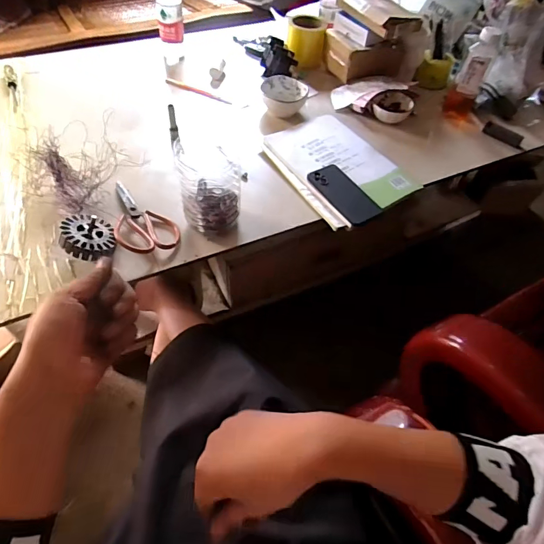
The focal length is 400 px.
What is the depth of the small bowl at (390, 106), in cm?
97.1
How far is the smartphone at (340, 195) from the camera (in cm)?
79.3
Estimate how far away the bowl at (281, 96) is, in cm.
97.2
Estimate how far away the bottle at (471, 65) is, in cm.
93.4
